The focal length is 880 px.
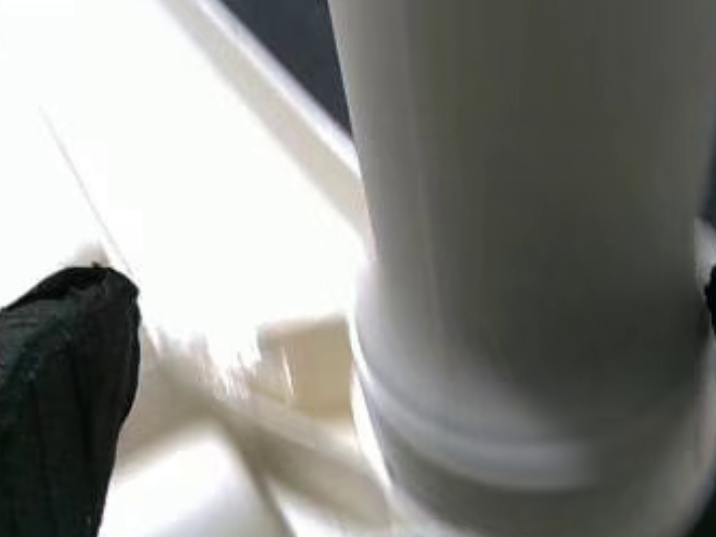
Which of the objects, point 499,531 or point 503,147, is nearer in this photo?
point 503,147

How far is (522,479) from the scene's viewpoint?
10.3cm

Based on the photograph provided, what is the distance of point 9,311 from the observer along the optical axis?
8.8cm

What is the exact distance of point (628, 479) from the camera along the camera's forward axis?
102 mm

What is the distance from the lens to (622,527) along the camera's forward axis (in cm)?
10.9

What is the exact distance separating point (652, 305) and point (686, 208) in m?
0.011

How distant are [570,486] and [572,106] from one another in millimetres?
50

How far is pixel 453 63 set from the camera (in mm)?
67

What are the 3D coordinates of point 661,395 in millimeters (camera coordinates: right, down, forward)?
(33, 14, 96)

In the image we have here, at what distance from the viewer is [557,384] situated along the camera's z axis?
94 millimetres

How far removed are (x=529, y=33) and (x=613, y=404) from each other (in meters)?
0.047

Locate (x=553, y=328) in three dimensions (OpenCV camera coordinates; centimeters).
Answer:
(2.0, 0.6, 8.8)

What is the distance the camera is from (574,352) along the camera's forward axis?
0.298 ft

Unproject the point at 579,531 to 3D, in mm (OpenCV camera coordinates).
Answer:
(27, 32, 109)

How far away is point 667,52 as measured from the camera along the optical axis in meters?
0.069

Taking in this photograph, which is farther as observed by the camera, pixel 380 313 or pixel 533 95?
pixel 380 313

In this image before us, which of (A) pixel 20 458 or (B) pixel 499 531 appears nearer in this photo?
(A) pixel 20 458

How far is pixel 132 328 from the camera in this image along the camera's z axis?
102 millimetres

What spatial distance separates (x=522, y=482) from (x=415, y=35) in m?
0.058
